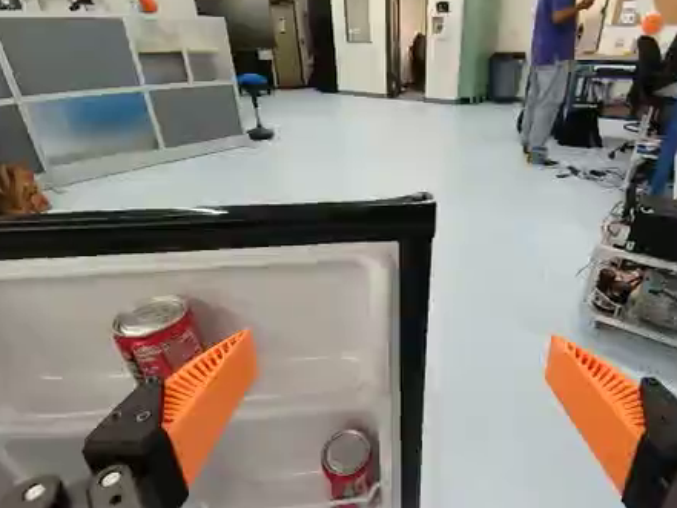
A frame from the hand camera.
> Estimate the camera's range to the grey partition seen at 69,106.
3.3 m
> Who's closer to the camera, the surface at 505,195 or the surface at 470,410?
the surface at 470,410
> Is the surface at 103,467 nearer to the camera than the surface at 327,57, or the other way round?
the surface at 103,467
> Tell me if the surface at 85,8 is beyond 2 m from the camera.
yes
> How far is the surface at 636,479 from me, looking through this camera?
0.1 m
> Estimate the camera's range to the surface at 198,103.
4.0 m
